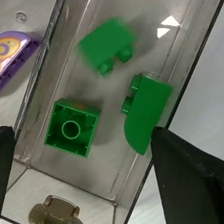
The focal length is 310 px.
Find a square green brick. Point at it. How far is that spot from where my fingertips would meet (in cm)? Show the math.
Where the fingertips would meet: pixel (81, 133), depth ≈ 14.9 cm
Square green brick: pixel (72, 128), depth ≈ 21.3 cm
Ahead = object depth − fingertip depth = 21.3 − 14.9 = 6.4 cm
Right of the fingertips ≈ -0.6 cm
Down from the fingertips ≈ 0.5 cm
Straight-line distance = √(ahead² + right² + down²) = √(6.4² + (-0.6)² + 0.5²) = 6.4 cm
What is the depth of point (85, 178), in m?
0.24
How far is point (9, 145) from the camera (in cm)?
14.6
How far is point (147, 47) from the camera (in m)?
0.22
